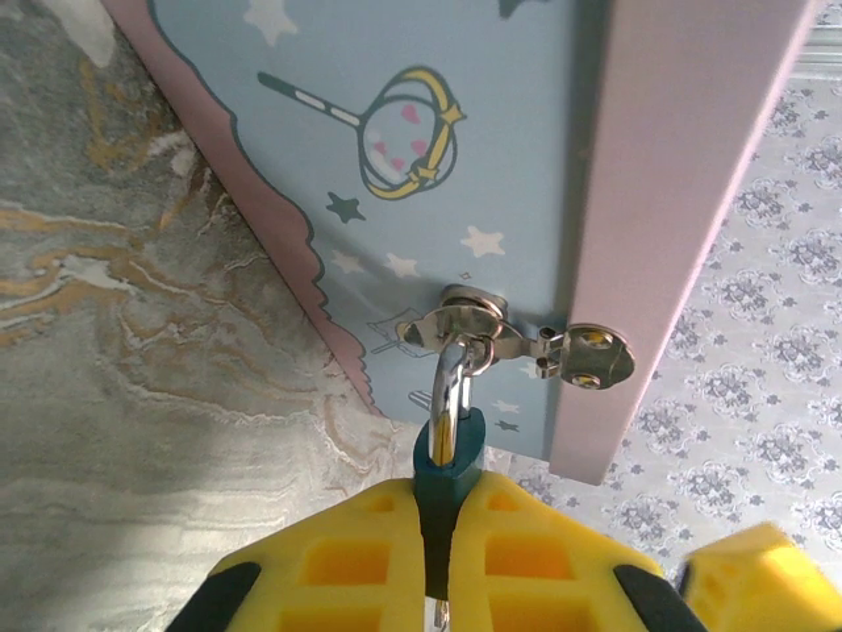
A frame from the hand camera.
closer_to_gripper the shiny clasp at (x=584, y=356) or the tin at (x=433, y=170): the shiny clasp
delta to the padlock at (x=446, y=468) (gripper frame): 0.1 inches to the right; 0.6 inches up; 0.2 inches back
